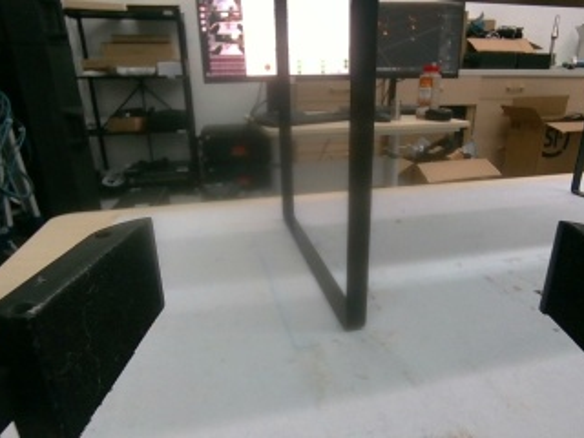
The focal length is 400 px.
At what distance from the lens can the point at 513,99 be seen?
8.758ft

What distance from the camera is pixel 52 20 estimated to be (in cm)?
191.9

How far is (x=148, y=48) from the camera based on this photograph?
2654mm

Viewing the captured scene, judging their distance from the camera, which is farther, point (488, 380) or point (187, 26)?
point (187, 26)

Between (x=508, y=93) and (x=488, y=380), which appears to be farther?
(x=508, y=93)

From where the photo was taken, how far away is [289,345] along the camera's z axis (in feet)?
0.70

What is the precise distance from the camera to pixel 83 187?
212.1 centimetres

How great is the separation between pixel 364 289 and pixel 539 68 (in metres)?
3.37

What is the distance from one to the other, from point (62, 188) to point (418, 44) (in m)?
1.85

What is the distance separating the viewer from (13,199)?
6.085 ft

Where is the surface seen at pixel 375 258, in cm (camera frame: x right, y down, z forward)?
(6.6, 3.1, 31.1)

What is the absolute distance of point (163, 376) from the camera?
194 millimetres

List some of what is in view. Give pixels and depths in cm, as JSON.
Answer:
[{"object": "black stand", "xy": [353, 183], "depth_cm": 19.3}]

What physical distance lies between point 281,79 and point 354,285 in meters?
0.23

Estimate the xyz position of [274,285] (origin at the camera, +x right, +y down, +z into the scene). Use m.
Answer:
(-0.011, 0.046, 0.274)

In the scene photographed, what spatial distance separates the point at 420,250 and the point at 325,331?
5.35 inches

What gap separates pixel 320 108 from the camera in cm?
239.3

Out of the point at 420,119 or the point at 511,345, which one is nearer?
the point at 511,345
